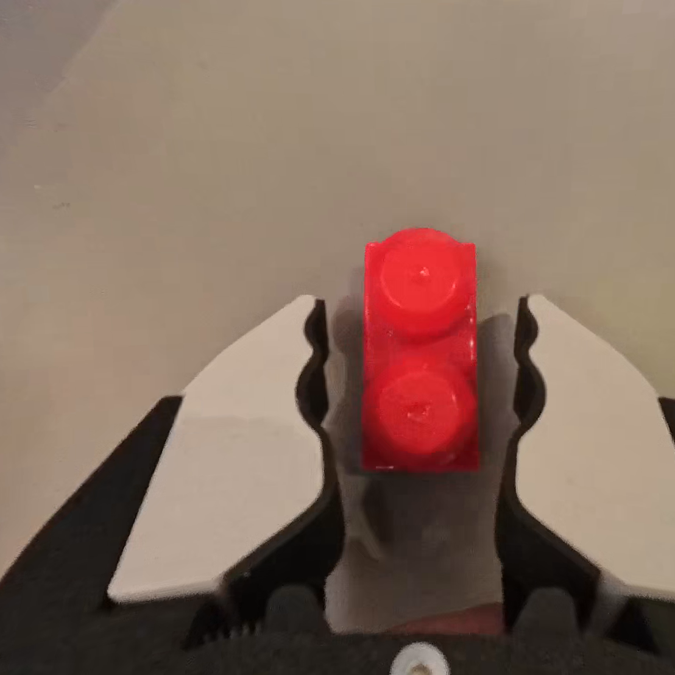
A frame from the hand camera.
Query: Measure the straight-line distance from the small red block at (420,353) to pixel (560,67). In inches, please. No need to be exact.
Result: 5 inches.
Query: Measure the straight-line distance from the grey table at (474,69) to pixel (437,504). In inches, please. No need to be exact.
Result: 6 inches.
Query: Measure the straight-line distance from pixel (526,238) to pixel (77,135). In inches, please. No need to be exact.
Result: 6 inches.
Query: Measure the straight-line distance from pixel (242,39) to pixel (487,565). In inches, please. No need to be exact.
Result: 7 inches.
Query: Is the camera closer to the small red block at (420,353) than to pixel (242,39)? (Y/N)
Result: Y.
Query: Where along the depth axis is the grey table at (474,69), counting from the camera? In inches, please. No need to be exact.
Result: 6 inches.
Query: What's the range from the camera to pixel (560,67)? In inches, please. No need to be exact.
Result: 6 inches.
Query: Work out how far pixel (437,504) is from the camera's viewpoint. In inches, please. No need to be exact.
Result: 6 inches.
